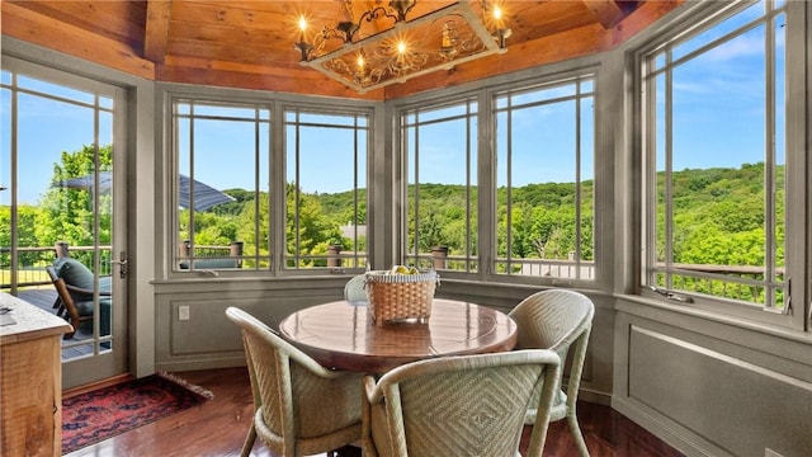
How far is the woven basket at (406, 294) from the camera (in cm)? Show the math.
Edges: (365, 284), (437, 284)
Physical size ≈ 32.6 cm
Size in pixels = 437 - 365 = 72 px
Focal length ≈ 430 px
Distance from the camera = focal length × physical size / size in pixels = 430 × 32.6 / 72 = 194.7 cm
